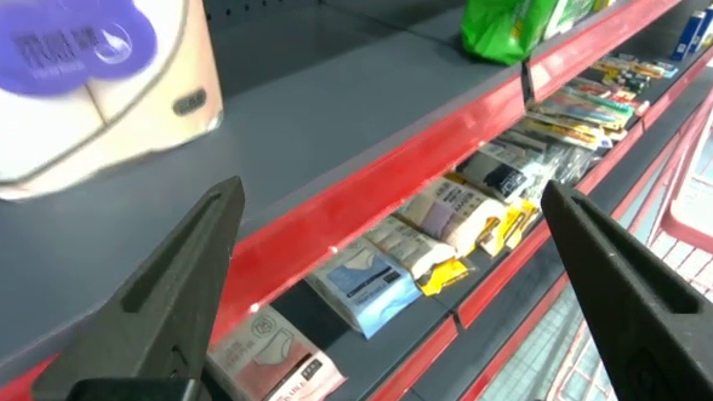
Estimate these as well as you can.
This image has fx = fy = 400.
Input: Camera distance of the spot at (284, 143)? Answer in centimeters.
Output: 28.1
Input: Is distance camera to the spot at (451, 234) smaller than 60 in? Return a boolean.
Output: true
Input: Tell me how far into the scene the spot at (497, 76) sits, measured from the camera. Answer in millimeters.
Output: 343
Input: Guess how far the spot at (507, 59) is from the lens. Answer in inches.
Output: 14.5
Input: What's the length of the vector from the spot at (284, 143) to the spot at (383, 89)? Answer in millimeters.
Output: 108
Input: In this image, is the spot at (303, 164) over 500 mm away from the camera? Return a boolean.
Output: false
